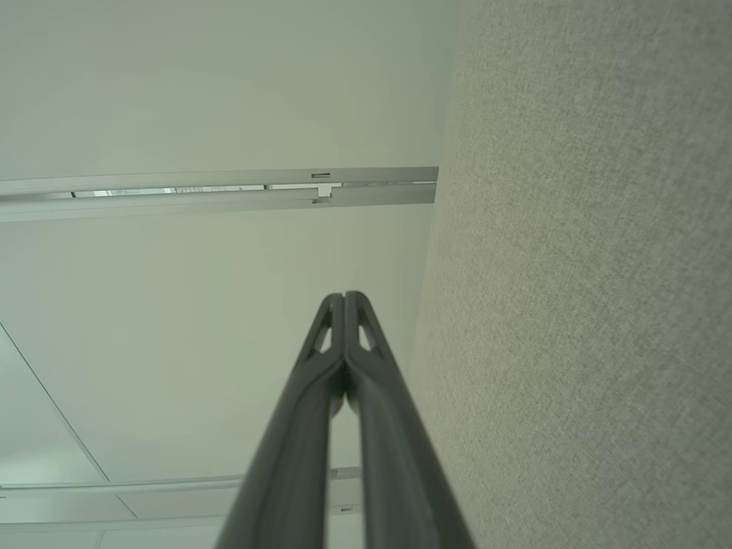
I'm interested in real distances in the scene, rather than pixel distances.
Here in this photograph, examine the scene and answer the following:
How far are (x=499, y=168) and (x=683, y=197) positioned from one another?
0.440 feet

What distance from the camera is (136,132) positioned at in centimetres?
60.9

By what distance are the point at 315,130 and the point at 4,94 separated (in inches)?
19.99

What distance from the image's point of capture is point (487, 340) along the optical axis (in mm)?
286

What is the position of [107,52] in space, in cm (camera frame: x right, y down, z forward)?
(-39.7, -34.4, 53.7)

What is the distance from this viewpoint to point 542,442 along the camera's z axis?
8.81 inches

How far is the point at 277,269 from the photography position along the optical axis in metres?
0.800

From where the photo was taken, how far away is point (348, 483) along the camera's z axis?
4.283 feet

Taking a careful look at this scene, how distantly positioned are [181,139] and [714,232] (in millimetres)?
699

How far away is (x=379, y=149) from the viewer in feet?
2.291

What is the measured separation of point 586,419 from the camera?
19.0 centimetres

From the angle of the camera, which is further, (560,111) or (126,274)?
(126,274)

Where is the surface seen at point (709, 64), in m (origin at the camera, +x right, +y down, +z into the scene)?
(0.112, -0.069, 0.127)

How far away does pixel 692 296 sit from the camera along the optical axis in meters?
0.139

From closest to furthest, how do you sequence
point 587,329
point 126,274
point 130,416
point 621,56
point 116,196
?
point 621,56 < point 587,329 < point 116,196 < point 126,274 < point 130,416

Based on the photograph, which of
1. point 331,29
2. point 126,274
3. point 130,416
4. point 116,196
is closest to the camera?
point 331,29

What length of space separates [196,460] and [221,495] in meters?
0.208

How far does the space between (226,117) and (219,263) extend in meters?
0.293

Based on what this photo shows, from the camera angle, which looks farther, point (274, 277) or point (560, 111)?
point (274, 277)

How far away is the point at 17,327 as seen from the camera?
77.2 centimetres

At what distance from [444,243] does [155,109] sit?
1.767 ft

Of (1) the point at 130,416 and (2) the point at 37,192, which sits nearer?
(2) the point at 37,192

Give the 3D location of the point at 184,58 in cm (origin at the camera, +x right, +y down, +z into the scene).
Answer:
(-28.4, -34.1, 56.3)
